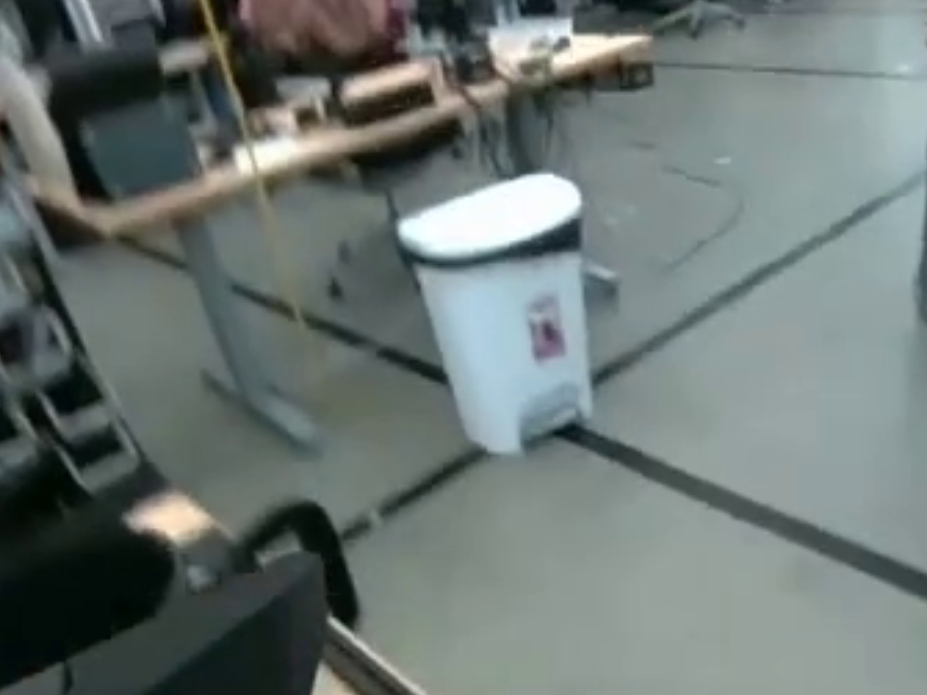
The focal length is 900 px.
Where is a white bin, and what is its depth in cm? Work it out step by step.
Location: (507, 305)
Endpoints: (480, 190), (562, 425)
Size in the image = √((562 - 480)² + (425 - 190)²) = 249 px
True size ≈ 63.6 cm
Distance from the camera = focal length · true size / size in the image = 900 · 63.6 / 249 = 229.9 cm
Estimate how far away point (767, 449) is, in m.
2.219
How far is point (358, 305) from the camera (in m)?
3.255
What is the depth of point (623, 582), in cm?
188.7
